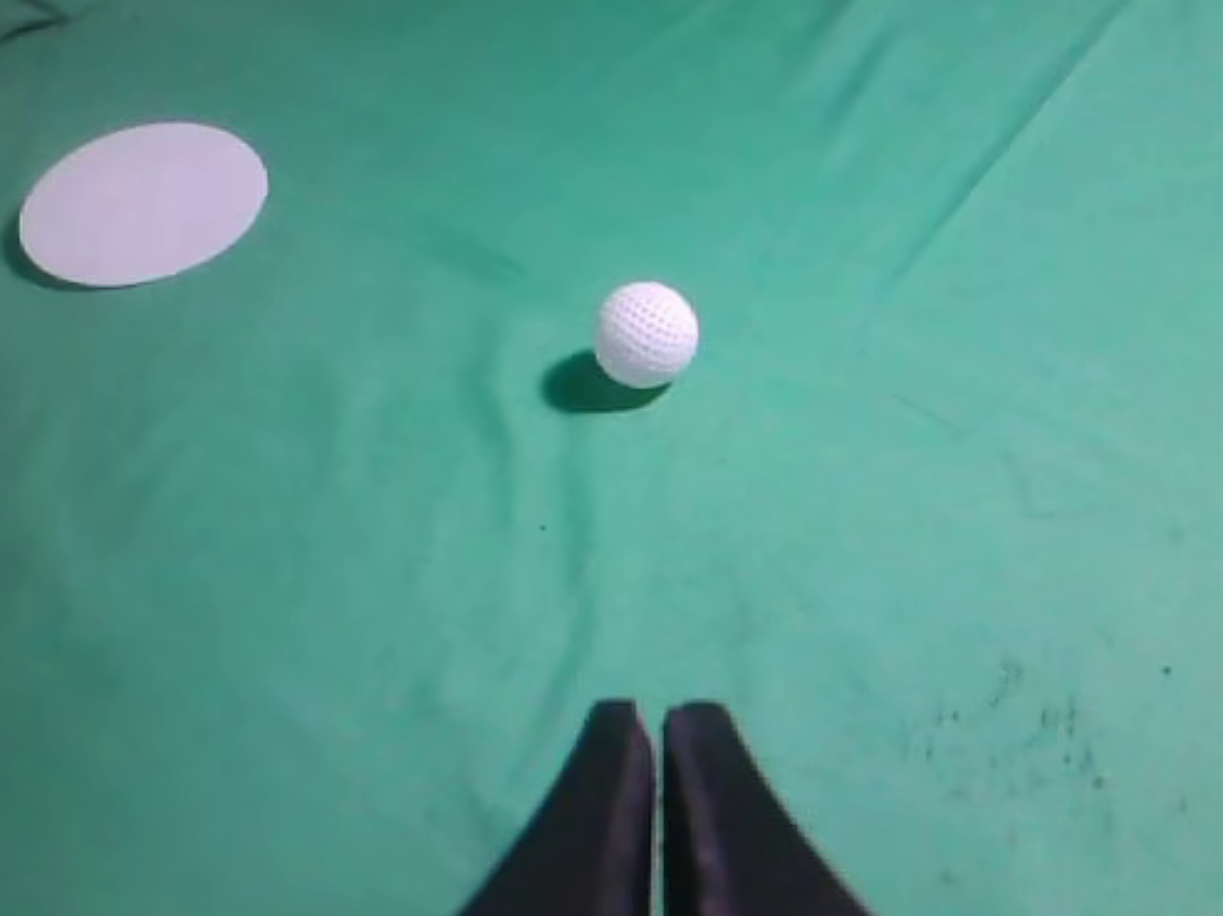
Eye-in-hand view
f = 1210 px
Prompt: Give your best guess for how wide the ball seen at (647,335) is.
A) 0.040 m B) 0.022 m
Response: A

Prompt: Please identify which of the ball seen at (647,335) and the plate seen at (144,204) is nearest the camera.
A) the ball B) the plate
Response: A

